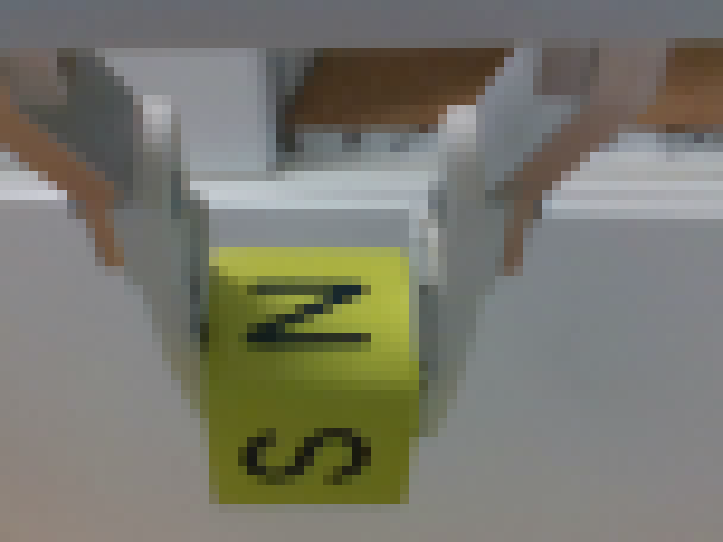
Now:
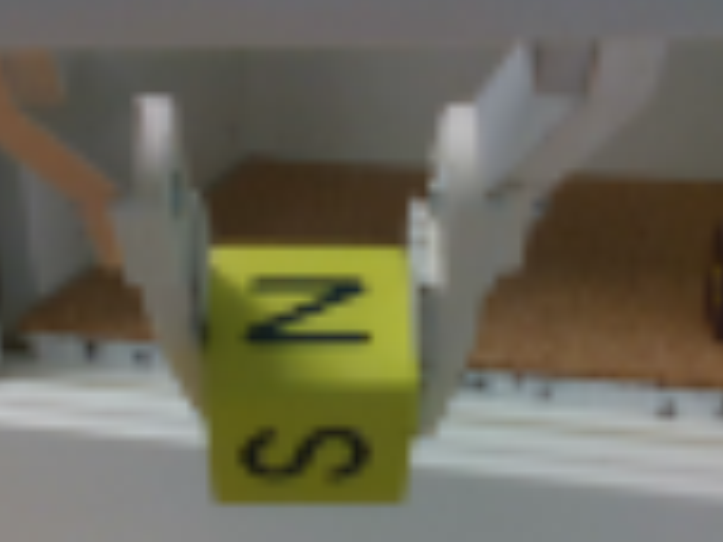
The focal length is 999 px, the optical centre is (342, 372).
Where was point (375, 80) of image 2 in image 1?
out of view
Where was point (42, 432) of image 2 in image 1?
[337, 212]
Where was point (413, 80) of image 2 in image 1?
out of view
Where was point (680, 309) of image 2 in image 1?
out of view
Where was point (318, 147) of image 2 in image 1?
out of view
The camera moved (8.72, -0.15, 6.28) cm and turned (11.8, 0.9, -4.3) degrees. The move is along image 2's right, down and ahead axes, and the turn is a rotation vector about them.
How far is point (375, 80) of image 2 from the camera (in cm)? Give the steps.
Match in image 1: out of view, so can't triangulate
Depth ≈ 58.8 cm
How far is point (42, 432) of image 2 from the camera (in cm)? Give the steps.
Match in image 1: (337, 212)
Lens distortion: small
Without the rotation = (337, 212) rotated by (-11.8, -0.9, 4.3) degrees = (326, 418)
Disparity in x = 326 − 42 = 284 px
Pixels from centre = 326 − 342 = -16 px
Depth = (focal length × move right − pixels from centre × move ahead) ÷ disparity = (999 × 8.72 − (-16) × 6.28) ÷ 284 = (8711.28 − (-100.48)) ÷ 284 = 8811.76 ÷ 284 = 31.0 cm
